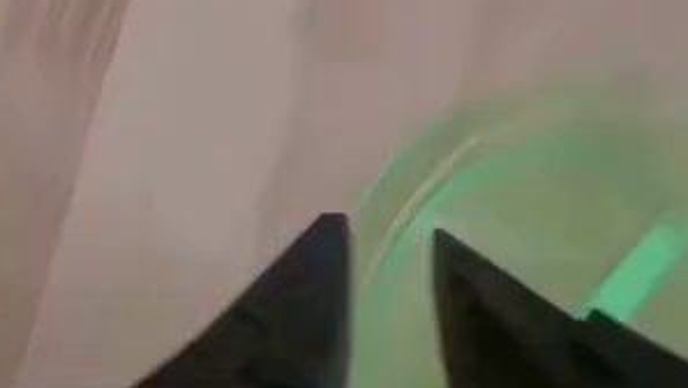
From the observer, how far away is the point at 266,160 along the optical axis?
197 millimetres

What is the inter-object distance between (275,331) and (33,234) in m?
0.127

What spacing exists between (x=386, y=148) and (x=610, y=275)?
3.05 inches

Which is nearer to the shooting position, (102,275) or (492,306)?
(492,306)

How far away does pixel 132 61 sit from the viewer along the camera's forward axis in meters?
0.189

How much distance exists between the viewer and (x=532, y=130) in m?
0.223

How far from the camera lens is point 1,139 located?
177 mm

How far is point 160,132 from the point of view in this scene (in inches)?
7.45

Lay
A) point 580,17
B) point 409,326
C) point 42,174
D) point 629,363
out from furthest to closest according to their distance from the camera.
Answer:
1. point 580,17
2. point 409,326
3. point 42,174
4. point 629,363

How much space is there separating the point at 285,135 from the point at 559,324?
0.438 feet

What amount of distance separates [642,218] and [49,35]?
0.588ft

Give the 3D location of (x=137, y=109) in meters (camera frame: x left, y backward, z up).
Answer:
(0.054, -0.188, 0.022)

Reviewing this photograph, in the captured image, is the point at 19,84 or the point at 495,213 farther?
the point at 495,213

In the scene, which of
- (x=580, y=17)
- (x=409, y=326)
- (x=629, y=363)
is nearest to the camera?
(x=629, y=363)

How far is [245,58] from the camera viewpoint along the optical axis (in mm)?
199

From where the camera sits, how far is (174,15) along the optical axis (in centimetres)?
19.4

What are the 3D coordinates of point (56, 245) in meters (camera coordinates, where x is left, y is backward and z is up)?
(0.070, -0.178, -0.012)

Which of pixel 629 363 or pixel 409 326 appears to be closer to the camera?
pixel 629 363

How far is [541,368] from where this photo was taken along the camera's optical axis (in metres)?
0.066

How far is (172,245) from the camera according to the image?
187mm

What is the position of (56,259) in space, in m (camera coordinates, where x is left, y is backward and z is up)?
(0.070, -0.178, -0.016)

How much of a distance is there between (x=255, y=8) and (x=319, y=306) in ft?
0.466
